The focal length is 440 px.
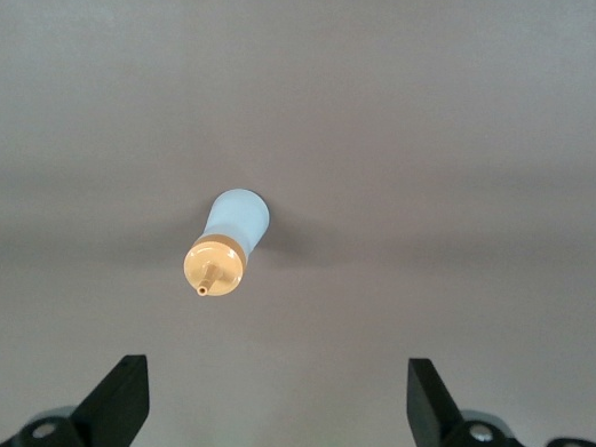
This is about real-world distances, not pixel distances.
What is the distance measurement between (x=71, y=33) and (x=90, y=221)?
0.218 metres

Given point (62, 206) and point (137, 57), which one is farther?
point (62, 206)

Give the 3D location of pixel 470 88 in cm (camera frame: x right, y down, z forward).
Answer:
(19.2, -15.0, 48.1)

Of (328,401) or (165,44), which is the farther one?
(328,401)

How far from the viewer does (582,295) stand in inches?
21.75

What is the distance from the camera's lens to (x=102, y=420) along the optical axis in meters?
0.121

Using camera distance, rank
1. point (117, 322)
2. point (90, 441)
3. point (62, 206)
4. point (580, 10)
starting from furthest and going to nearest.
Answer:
point (117, 322) → point (62, 206) → point (580, 10) → point (90, 441)

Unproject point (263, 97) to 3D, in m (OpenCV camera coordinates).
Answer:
(-0.039, -0.142, 0.495)

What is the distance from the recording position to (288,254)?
55.3cm

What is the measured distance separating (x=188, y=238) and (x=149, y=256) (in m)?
0.057

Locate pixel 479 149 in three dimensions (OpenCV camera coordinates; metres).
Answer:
(0.210, -0.086, 0.501)

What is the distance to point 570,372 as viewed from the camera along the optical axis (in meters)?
0.588

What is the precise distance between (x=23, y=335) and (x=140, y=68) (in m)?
0.396

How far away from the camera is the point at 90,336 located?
60.4cm

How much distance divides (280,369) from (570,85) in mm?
497

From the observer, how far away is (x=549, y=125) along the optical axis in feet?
1.605

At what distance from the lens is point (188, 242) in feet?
1.821

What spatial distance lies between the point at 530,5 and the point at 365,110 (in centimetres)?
20.4

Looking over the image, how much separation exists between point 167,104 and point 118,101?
0.057m

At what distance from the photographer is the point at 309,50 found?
0.477m

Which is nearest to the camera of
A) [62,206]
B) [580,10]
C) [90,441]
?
[90,441]

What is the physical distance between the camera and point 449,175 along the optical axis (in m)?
0.512
